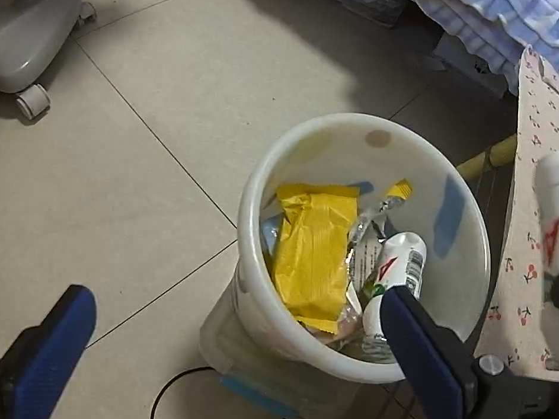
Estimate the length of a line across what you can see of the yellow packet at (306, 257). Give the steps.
Physical size ≈ 5.4 cm
Edge pixels: (274, 256), (345, 260)
Size in pixels = √((345 - 274)² + (260 - 256)²) = 71 px
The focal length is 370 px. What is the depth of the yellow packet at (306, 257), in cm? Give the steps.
Distance = focal length × physical size / size in pixels = 370 × 5.4 / 71 = 28.1 cm
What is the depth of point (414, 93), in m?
0.733
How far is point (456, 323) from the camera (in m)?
0.203
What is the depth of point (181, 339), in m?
0.452
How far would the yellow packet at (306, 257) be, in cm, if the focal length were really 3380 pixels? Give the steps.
Distance = focal length × physical size / size in pixels = 3380 × 5.4 / 71 = 257.1 cm
